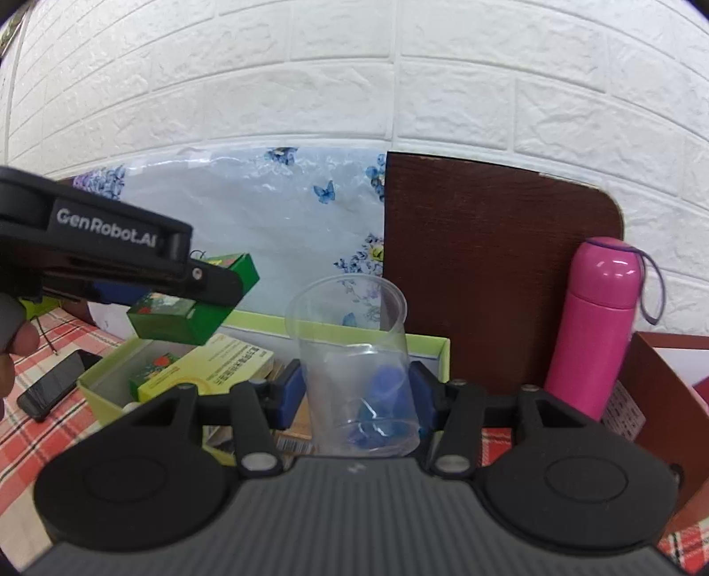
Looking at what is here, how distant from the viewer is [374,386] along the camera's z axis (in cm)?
12.7

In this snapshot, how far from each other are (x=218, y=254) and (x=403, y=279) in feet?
0.61

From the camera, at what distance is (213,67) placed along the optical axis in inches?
10.79

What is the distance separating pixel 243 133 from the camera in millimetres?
293

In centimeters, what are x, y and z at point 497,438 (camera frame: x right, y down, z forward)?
(13.5, 14.4, 26.9)

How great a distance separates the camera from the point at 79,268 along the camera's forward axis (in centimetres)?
8.0

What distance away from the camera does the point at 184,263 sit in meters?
0.10

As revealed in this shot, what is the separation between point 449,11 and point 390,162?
16.0 cm

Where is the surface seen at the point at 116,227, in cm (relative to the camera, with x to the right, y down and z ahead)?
(-7.1, -1.8, 7.8)

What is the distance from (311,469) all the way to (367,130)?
27.2 centimetres

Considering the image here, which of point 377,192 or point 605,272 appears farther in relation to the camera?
point 377,192

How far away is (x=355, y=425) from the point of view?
0.12 m

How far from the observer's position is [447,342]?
0.27m

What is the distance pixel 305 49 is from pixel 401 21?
0.305 feet

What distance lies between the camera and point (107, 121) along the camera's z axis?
330mm

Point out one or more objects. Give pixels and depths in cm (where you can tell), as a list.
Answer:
- black phone [53,386]
- long yellow carton [208,368]: 25.4 cm
- dark brown board [496,266]: 25.4 cm
- clear plastic cup [355,368]
- red checked tablecloth [27,443]

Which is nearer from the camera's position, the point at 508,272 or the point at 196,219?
the point at 508,272

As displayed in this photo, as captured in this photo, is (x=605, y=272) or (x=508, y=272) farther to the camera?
(x=508, y=272)
